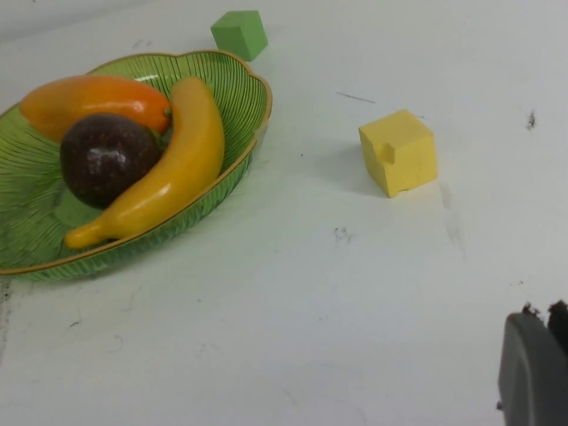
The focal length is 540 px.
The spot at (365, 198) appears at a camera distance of 13.1 inches.
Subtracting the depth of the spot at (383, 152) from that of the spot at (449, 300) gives -2.1 inches.
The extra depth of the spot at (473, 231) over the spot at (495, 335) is 1.9 inches.
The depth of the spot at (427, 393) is 9.0 inches.
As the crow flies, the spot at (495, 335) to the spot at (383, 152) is 4.9 inches.
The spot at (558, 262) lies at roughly 10.2 inches from the camera.
